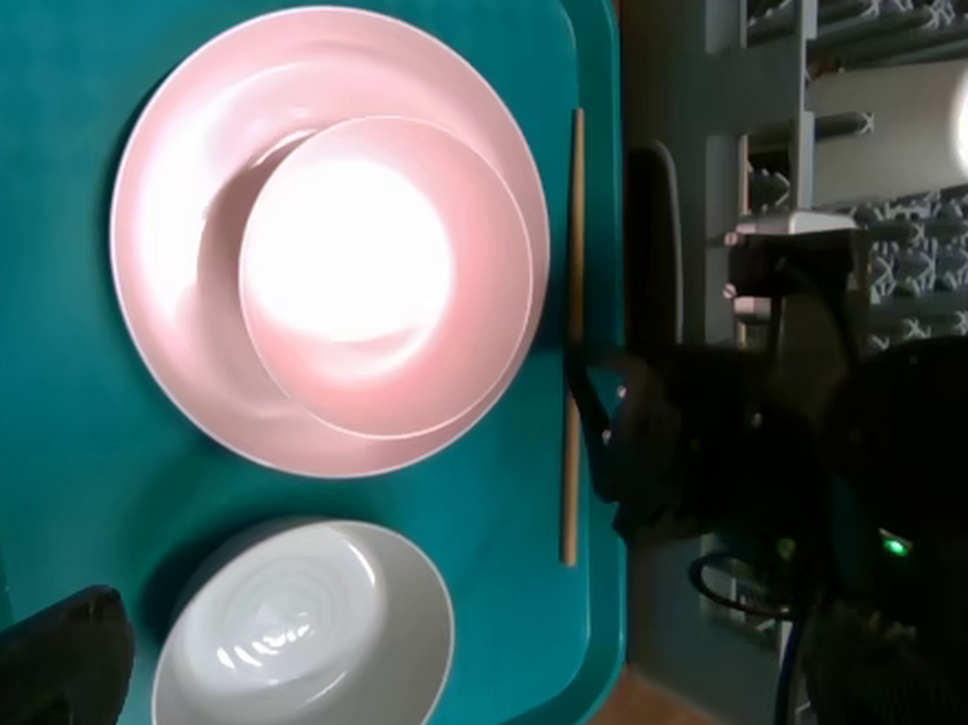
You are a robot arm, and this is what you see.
| fingertips to the pink plate seen at (312,66) | 250 mm |
| lateral correction for the teal tray seen at (5,68) | left |
| estimated depth of the teal tray seen at (5,68) | 237 mm |
| side shift to align with the pink bowl seen at (386,266) | left: 37 mm |
| end effector approach offset of the pink bowl seen at (386,266) | 228 mm |
